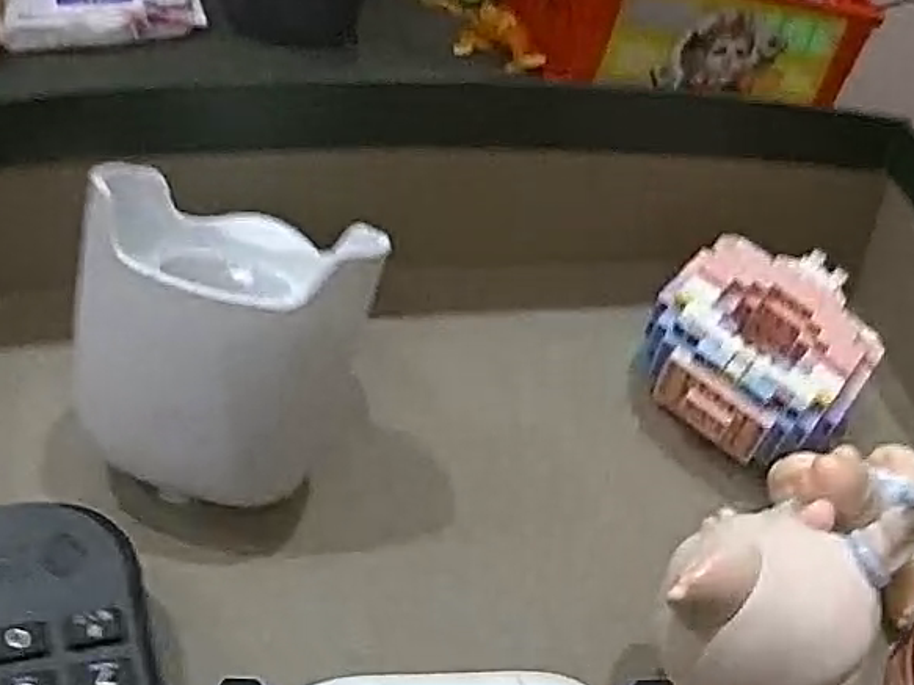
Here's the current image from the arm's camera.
How far should the wipes pack at (102, 8) move left/right, up/down and forward/back, in the camera's frame, to reach where the dark-rimmed tray at (337, 118) is? No need to be exact.
Answer: 0.29m to the right, 0.35m down, 0.60m back
On the image's horizontal axis, does the black remote fall left or right of the dark-rimmed tray at (337, 118)?
Answer: left
The wipes pack is fixed. To meet it, should the white plastic container at (220, 353) go farther from the camera or closer to the camera? Reply with one of those two words.
Answer: farther
To drag the black remote across to the dark-rimmed tray at (337, 118), does it go up or down in the image?
Answer: up
Moving the pastel brick model toward the wipes pack: is that a move to the left or to the right in this view?
Answer: left
Thinking about the orange toy crate at (682, 8), would the black remote need to go farther away from the camera or closer to the camera to end up in the same spot?
Answer: farther
To get the white plastic container at (220, 353) to the horizontal middle of the wrist-camera image, which way does it need to be moved sideways?
Answer: right
